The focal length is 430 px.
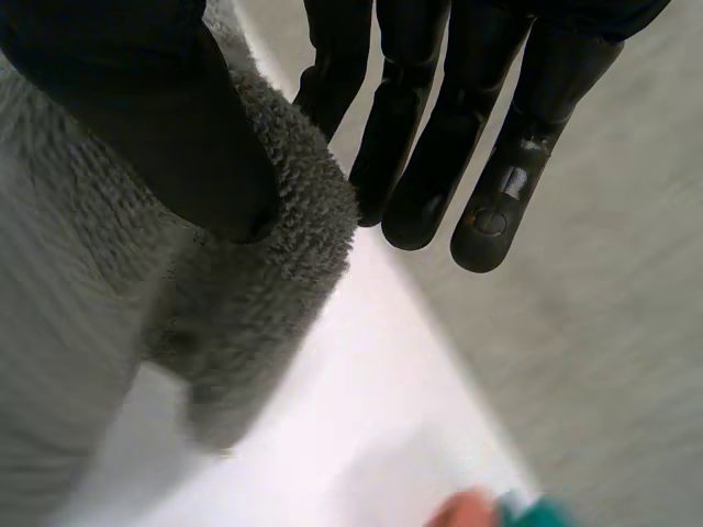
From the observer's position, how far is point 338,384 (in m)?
0.329

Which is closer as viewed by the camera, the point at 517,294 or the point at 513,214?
the point at 513,214

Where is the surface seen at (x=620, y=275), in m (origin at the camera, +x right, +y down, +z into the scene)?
(0.364, 0.020, 0.574)

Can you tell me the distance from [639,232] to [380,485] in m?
0.481

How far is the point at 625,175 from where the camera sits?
55.7 cm

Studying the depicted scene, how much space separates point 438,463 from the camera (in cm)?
37.0

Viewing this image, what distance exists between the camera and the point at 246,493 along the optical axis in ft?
0.739

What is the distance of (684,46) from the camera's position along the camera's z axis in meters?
0.515

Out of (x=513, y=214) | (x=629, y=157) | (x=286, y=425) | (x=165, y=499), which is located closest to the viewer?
(x=513, y=214)

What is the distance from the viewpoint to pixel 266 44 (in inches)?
25.50

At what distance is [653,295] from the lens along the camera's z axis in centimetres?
56.0

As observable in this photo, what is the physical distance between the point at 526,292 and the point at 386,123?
563mm

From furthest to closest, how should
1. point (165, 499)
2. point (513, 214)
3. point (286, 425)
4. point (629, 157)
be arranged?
point (629, 157)
point (286, 425)
point (165, 499)
point (513, 214)

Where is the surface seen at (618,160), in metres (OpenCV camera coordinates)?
(0.354, -0.129, 0.559)

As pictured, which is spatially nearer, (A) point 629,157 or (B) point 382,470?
(B) point 382,470

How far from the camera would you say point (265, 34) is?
669mm

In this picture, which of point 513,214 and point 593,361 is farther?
point 593,361

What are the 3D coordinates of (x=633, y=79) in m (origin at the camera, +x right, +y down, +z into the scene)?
(0.361, -0.228, 0.542)

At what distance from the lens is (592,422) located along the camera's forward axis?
611mm

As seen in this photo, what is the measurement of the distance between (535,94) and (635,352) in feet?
1.980

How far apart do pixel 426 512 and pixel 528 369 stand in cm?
38.5

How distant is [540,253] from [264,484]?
1.693 feet

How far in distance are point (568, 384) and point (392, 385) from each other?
14.64 inches
